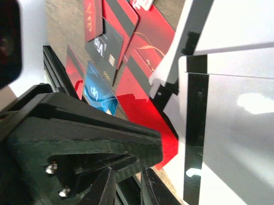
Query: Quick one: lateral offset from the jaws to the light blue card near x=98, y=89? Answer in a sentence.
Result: The side offset from the fingertips to the light blue card near x=98, y=89 works out to 1.4 inches left.
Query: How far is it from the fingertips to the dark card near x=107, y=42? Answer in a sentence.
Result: The dark card near x=107, y=42 lies roughly 5.5 inches from the fingertips.
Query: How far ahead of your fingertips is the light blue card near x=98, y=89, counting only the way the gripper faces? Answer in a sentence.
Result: The along-axis distance from the fingertips to the light blue card near x=98, y=89 works out to 5.5 inches.
